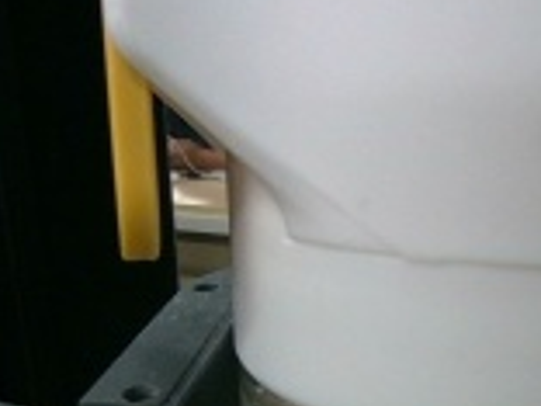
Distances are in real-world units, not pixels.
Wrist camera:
The segment joining pixel (213, 310) and pixel (46, 348) has a length of 1.45 m.
Pixel (19, 5) lies at a distance from pixel (88, 137) of about 0.24 m.
Pixel (36, 91) lies at a distance from pixel (372, 373) of about 1.44 m.
